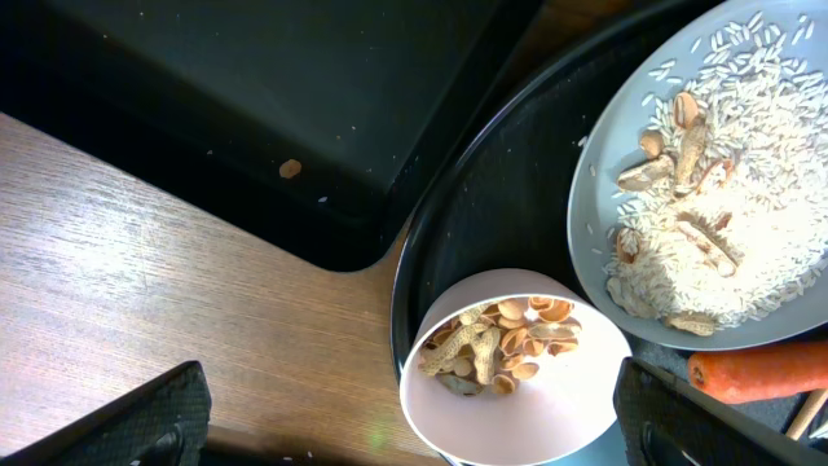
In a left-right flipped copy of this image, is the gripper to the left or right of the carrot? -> Right.
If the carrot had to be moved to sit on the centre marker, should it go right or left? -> Left.
